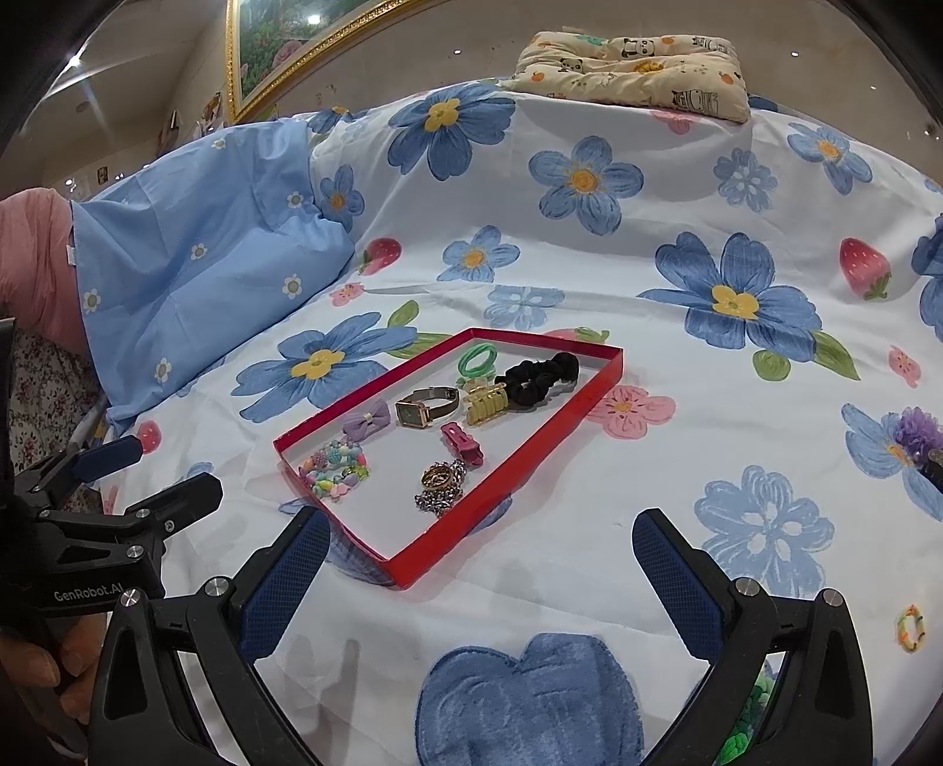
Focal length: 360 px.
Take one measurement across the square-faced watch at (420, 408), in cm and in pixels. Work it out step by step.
Real span ≈ 6.8 cm
Opposite edges: (399, 421), (455, 388)
Apparent span = √((455 − 399)² + (421 − 388)²) = 65 px
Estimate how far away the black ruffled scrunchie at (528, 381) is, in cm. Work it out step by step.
Real span ≈ 7.3 cm
Opposite edges: (507, 395), (574, 355)
Apparent span = √((574 − 507)² + (395 − 355)²) = 78 px
Distance from the camera = focal length × real span ÷ apparent span = 360 × 7.3 ÷ 78 = 33.7 cm
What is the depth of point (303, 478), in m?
0.281
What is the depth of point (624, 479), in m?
0.233
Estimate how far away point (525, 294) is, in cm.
49.9
